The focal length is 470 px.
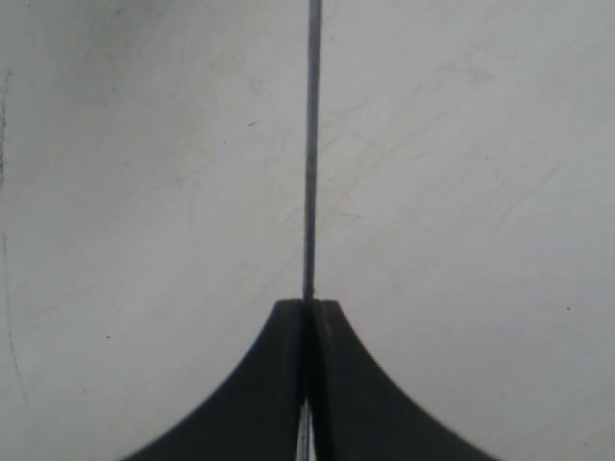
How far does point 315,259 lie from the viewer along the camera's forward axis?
0.743 feet

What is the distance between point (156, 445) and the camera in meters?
0.061

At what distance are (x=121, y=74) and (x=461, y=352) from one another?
20.8cm

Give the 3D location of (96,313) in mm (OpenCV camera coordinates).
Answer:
(-118, 59, 269)

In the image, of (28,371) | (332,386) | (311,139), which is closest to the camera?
(332,386)

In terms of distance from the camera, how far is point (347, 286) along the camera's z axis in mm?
225

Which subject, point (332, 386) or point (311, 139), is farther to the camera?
point (311, 139)

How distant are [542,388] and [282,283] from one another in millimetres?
126

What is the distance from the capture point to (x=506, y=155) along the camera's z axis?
0.195 metres

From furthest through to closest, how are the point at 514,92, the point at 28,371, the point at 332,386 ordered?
the point at 28,371
the point at 514,92
the point at 332,386

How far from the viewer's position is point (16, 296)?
11.09 inches

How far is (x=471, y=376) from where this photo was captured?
0.219 meters

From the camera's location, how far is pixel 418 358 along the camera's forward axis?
0.734ft

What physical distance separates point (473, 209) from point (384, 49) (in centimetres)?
7.7

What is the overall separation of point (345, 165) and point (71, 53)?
0.148 metres

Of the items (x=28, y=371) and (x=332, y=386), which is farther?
(x=28, y=371)

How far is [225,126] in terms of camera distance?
0.735ft

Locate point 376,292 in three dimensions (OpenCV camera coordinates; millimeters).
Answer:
(33, 39, 222)

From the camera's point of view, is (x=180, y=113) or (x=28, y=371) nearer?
(x=180, y=113)

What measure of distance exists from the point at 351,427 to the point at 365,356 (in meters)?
0.023

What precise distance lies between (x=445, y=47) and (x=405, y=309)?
11.6 cm

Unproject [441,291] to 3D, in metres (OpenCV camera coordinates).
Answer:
(0.061, 0.037, 0.214)

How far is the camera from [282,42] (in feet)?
0.685
